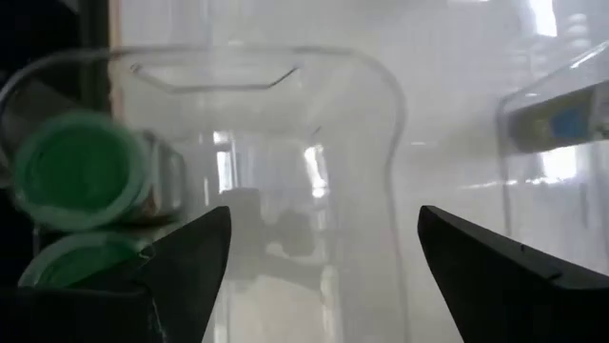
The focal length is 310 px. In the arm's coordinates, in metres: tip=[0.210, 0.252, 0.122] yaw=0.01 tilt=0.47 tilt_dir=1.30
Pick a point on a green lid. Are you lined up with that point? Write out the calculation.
Green lid: at (79, 160)
Spot straight below the gripper: (292, 210)
Offset right in the image ≈ -0.091 m
Offset up in the image ≈ 0.022 m
Image right, in the arm's axes = (cos(yaw), sin(yaw)) = (cos(0.01), sin(0.01)) = (1.000, 0.010)
Image up, in the arm's axes = (-sin(yaw), cos(yaw)) = (-0.010, 1.000)
Move = offset right · image right + offset up · image up = -0.091 · (1.000, 0.010) + 0.022 · (-0.010, 1.000) = (-0.091, 0.021) m
Goal = tip + move = (0.210, 0.252) + (-0.091, 0.021) = (0.119, 0.273) m
Length of the move = √((-0.091)² + 0.021²) = 0.093 m
Lined up (within 0.02 m)? 0.093 ≥ 0.02, so no
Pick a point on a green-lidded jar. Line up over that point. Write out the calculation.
Green-lidded jar: at (83, 253)
Spot straight below the gripper: (292, 210)
Offset right in the image ≈ -0.088 m
Offset up in the image ≈ -0.011 m
Image right, in the arm's axes = (cos(yaw), sin(yaw)) = (cos(0.01), sin(0.01)) = (1.000, 0.010)
Image up, in the arm's axes = (-sin(yaw), cos(yaw)) = (-0.010, 1.000)
Move = offset right · image right + offset up · image up = -0.088 · (1.000, 0.010) + (-0.011) · (-0.010, 1.000) = (-0.088, -0.012) m
Goal = tip + move = (0.210, 0.252) + (-0.088, -0.012) = (0.122, 0.240) m
Length of the move = √((-0.088)² + (-0.012)²) = 0.089 m
Lined up to begin with (within 0.02 m)? 0.089 ≥ 0.02, so no
